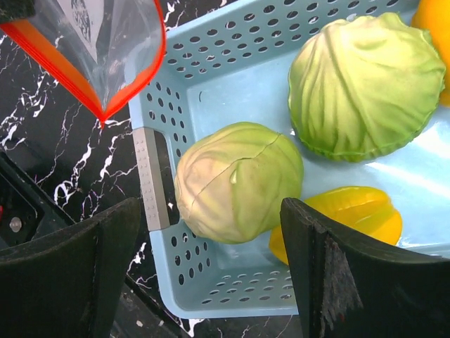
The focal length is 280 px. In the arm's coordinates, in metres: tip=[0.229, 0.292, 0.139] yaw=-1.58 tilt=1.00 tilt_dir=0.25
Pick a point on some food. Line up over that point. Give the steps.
Food: at (235, 177)
Going straight down, the gripper lands at: (224, 201)
Offset right in the image ~ 0.006 m
Offset up in the image ~ 0.014 m
Image right, in the arm's axes = (cos(yaw), sin(yaw)) = (cos(-1.58), sin(-1.58)) = (-0.009, -1.000)
Image up, in the arm's axes = (-sin(yaw), cos(yaw)) = (1.000, -0.009)
Move = offset right * image right + offset up * image up = 0.006 * (-0.009, -1.000) + 0.014 * (1.000, -0.009) = (0.014, -0.006) m
Goal = tip + move = (0.229, 0.292) + (0.014, -0.006) = (0.243, 0.286) m
Distance to move = sqrt(0.014**2 + (-0.006)**2) = 0.015 m
Already lined up (within 0.02 m)? 0.015 < 0.02, so yes
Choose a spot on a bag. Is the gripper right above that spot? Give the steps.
Bag: at (85, 41)
Going straight down, the gripper lands at: (224, 201)
Offset right in the image ~ -0.052 m
Offset up in the image ~ 0.080 m
Image right, in the arm's axes = (cos(yaw), sin(yaw)) = (cos(-1.58), sin(-1.58)) = (-0.009, -1.000)
Image up, in the arm's axes = (-sin(yaw), cos(yaw)) = (1.000, -0.009)
Move = offset right * image right + offset up * image up = -0.052 * (-0.009, -1.000) + 0.080 * (1.000, -0.009) = (0.080, 0.051) m
Goal = tip + move = (0.229, 0.292) + (0.080, 0.051) = (0.309, 0.343) m
Distance to move = sqrt(0.080**2 + 0.051**2) = 0.095 m
Lined up (within 0.02 m)? 0.095 >= 0.02, so no
